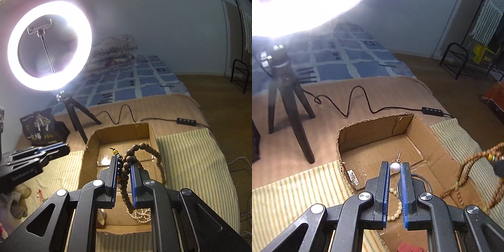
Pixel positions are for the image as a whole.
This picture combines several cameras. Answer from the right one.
Question: How far is pixel (367,6) from where the picture was taken? Use m. No need to be exact.
Answer: 1.12 m

Question: Please report the distance between the lens and pixel (333,128). Use m. No need to be exact.
Answer: 0.32 m

Question: For this image, determine the depth of the open brown cardboard box located at (418,130). Use m. No need to be exact.
Answer: 0.30 m

Question: the depth at pixel (456,5)? Use m. No need to be exact.
Answer: 1.29 m

